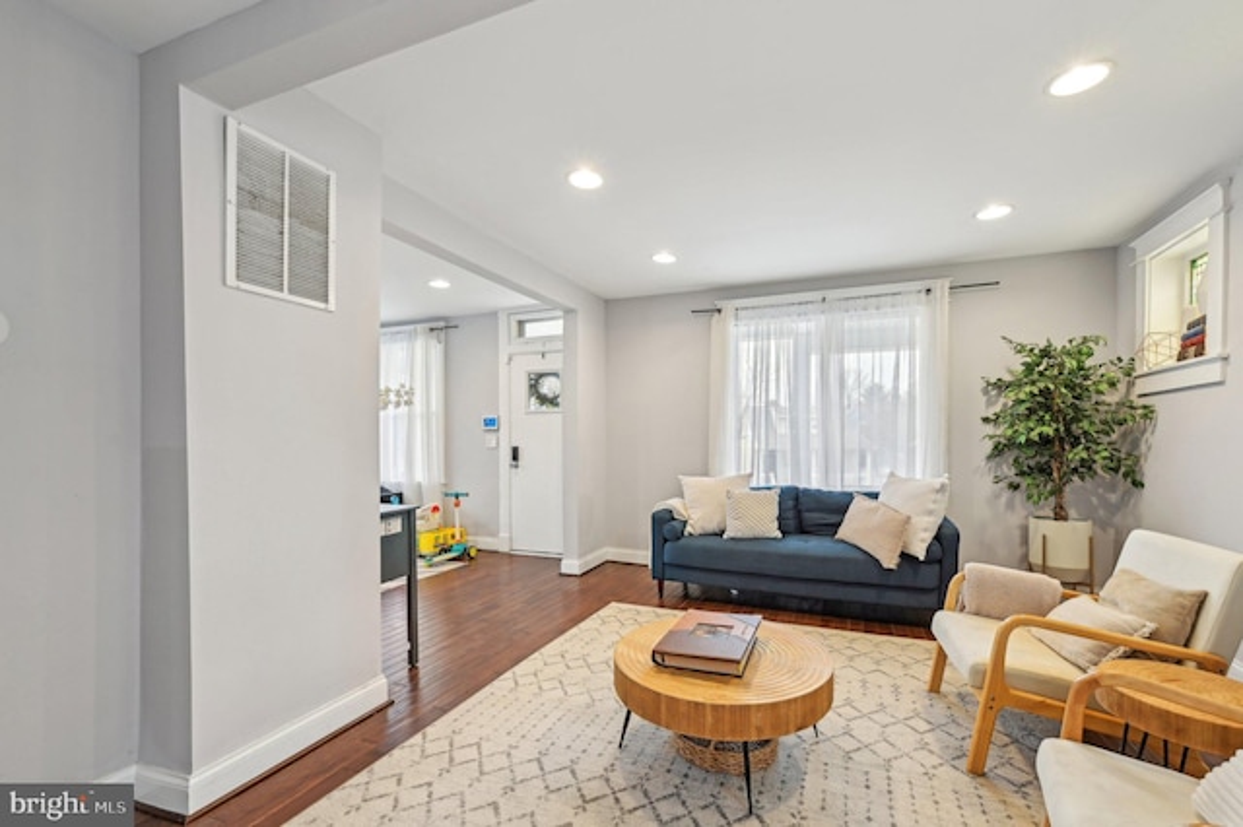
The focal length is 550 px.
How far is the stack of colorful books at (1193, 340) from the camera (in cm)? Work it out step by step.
Edge pixels: (1197, 316), (1194, 358)
Real span ≈ 23.9 cm
Span in the image = √((1197 − 1194)² + (358 − 316)²) = 42 px
Distance from the camera = focal length × real span ÷ span in the image = 550 × 23.9 ÷ 42 = 313.0 cm
